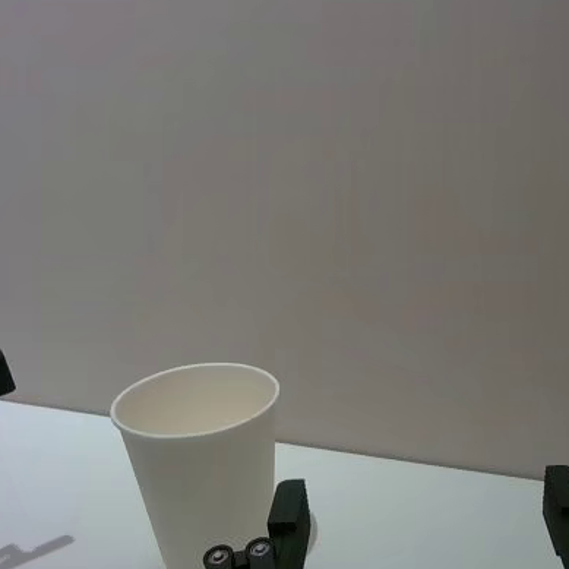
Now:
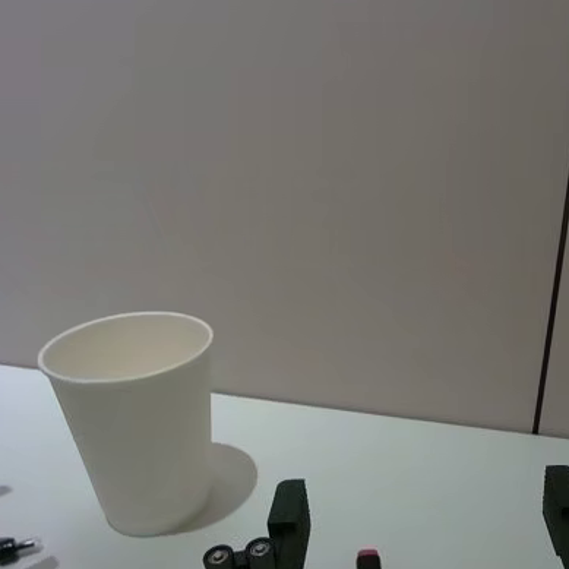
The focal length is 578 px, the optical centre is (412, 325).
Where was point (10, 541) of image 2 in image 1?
out of view
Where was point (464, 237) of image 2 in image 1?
[525, 285]
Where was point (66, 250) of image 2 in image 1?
[132, 303]
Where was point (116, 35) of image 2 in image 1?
[186, 99]
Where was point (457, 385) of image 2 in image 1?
[518, 435]
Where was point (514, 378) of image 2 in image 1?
out of view
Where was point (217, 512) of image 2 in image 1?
hidden
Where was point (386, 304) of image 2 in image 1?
[446, 353]
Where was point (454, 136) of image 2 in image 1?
[514, 185]
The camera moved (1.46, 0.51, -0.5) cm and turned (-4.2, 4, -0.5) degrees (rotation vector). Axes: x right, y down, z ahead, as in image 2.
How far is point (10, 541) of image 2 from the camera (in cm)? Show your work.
Same point in image 1: out of view, so can't triangulate
Depth by eye ≈ 33.0 cm
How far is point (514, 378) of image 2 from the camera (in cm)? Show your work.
Same point in image 1: out of view, so can't triangulate
Depth by eye ≈ 44.3 cm
